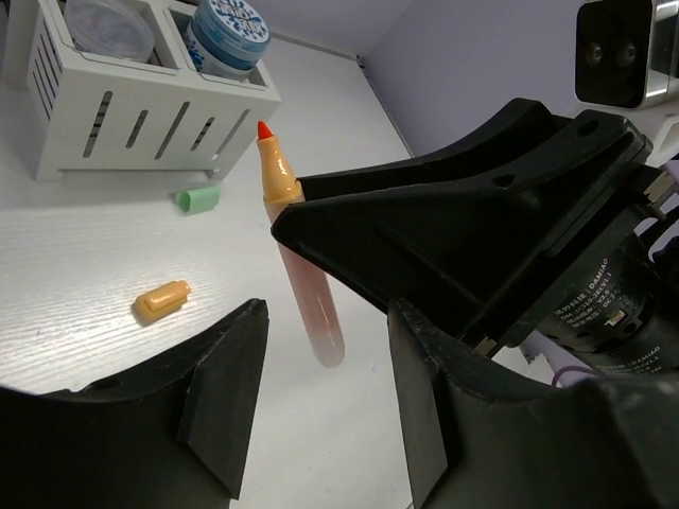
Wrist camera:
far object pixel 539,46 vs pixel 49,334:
pixel 539,46
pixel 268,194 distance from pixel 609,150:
11.4 cm
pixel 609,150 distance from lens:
13.4 cm
